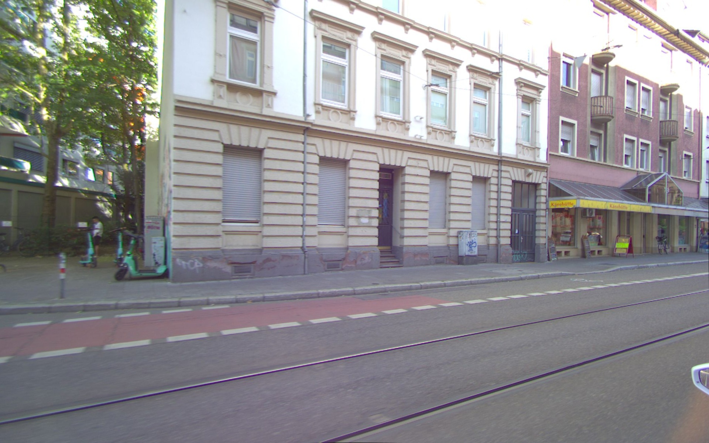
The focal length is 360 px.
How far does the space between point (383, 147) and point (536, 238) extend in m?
9.32

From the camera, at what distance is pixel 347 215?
12.0 meters

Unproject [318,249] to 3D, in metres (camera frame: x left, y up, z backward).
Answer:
(1.23, -0.76, -11.44)

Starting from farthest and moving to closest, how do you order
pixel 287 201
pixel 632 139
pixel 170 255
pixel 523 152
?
pixel 632 139 > pixel 523 152 > pixel 287 201 > pixel 170 255

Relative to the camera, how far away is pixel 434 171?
14.2 meters

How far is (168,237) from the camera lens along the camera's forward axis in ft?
30.8

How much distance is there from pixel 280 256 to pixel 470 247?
7.70m

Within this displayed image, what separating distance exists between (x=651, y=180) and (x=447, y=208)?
1742 cm

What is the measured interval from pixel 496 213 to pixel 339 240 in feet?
24.8

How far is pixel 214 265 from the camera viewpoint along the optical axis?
9675 mm

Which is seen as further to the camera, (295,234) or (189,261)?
(295,234)

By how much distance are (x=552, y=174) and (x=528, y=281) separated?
9.24 m

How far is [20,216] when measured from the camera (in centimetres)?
1843

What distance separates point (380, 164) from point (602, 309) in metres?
8.15

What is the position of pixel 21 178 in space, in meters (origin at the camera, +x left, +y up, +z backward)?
(16.93, 2.23, -18.33)

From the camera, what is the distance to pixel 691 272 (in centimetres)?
1278

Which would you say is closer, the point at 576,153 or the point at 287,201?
the point at 287,201

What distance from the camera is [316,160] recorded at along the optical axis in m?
11.3

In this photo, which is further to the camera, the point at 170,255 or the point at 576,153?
the point at 576,153

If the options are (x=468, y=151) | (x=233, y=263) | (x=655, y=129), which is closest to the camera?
(x=233, y=263)

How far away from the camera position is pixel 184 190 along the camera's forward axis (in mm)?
9321

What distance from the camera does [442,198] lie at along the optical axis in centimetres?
1442

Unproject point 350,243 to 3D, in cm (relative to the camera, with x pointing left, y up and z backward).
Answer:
(20, -62, -1199)
